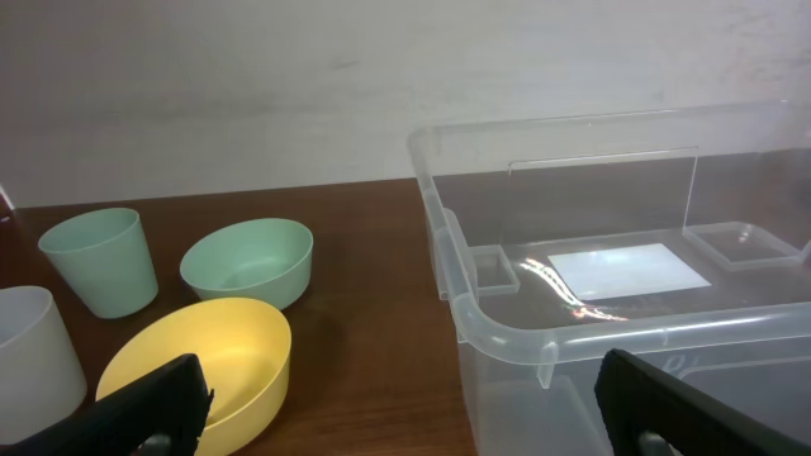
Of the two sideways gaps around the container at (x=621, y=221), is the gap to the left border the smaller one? no
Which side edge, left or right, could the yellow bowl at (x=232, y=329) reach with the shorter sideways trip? left
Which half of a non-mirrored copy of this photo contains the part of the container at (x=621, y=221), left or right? right
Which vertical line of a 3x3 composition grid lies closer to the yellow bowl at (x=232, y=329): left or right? left
